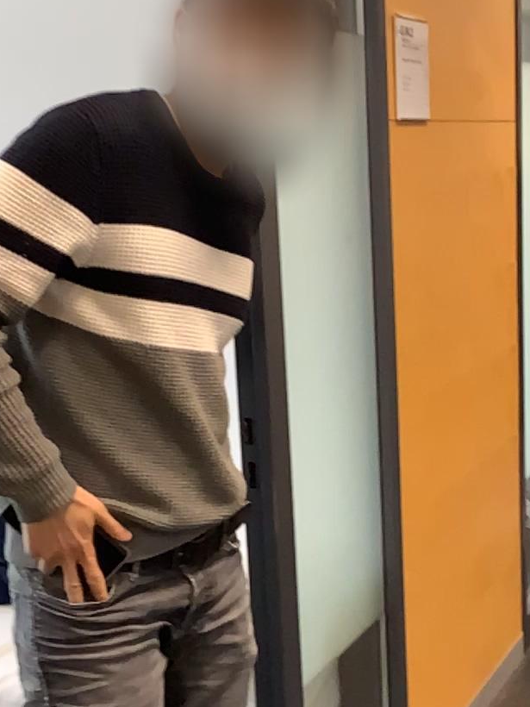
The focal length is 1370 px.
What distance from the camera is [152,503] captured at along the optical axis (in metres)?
1.85

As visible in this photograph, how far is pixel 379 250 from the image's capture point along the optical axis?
2921 mm

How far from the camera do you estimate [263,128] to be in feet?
6.30

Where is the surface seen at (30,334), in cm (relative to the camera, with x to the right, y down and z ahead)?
(-30, -2, 178)

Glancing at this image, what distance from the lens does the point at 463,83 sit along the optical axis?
3.43m

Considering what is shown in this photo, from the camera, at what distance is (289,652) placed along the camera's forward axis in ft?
8.11

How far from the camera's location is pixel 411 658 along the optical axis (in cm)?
323

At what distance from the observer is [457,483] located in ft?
11.2

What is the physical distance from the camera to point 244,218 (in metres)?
1.88

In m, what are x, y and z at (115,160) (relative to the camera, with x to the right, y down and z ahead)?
(-0.19, -0.24, 1.77)

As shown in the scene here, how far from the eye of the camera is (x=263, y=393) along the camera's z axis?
90.8 inches

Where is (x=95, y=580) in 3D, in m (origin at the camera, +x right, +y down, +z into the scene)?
(-0.22, 0.29, 1.79)
